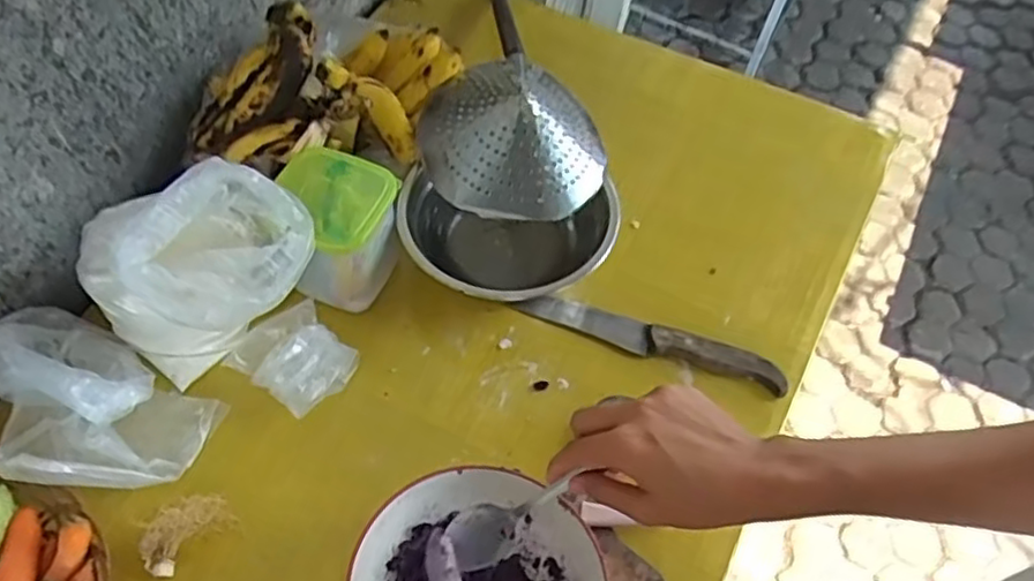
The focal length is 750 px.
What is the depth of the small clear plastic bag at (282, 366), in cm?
62.9
